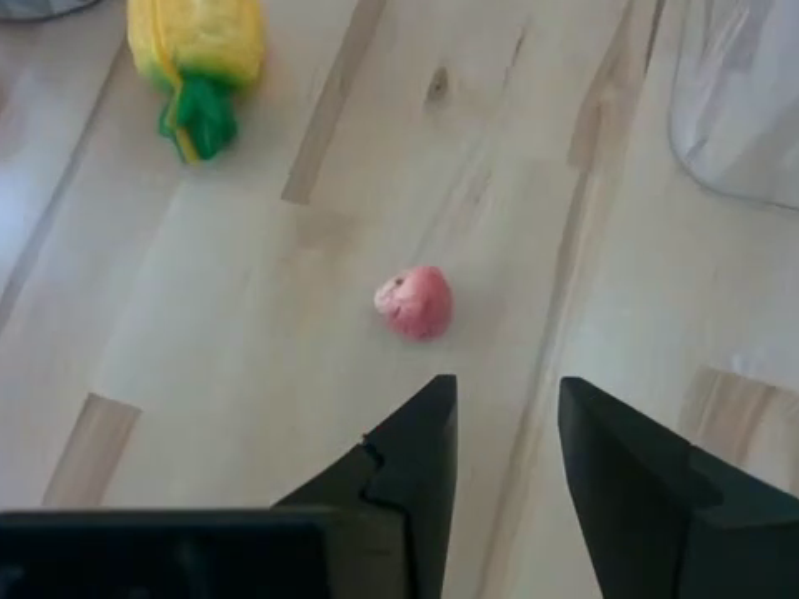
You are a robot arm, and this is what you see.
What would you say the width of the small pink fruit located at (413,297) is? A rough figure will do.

Around 1 inch.

